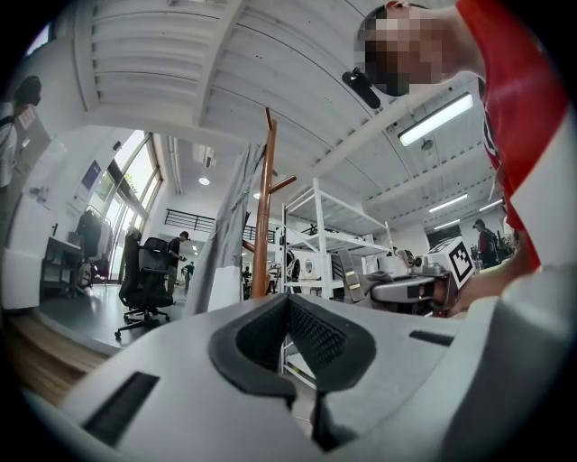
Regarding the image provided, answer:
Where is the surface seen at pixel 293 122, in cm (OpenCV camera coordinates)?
(6.4, -142.2, 151.9)

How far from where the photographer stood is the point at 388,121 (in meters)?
1.201

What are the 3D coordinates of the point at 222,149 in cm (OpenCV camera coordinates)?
(-90.6, -110.5, 159.5)

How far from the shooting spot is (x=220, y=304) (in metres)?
0.233

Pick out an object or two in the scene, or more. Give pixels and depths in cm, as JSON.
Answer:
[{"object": "stand", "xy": [263, 217], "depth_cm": 35.2}]

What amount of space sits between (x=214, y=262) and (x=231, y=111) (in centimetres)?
192.4

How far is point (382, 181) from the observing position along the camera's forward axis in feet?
8.610

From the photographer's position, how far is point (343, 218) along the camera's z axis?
182.9 cm

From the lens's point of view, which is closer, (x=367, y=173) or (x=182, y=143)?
(x=367, y=173)

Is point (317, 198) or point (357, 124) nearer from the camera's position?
point (317, 198)

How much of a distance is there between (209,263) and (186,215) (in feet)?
21.451

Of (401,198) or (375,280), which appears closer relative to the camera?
(375,280)

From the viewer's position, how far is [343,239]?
4.109ft

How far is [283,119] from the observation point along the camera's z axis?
1.477 meters

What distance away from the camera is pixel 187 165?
163.27 inches

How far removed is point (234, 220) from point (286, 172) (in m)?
2.044

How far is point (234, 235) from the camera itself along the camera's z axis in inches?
11.84

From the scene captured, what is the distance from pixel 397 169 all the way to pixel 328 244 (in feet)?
7.873
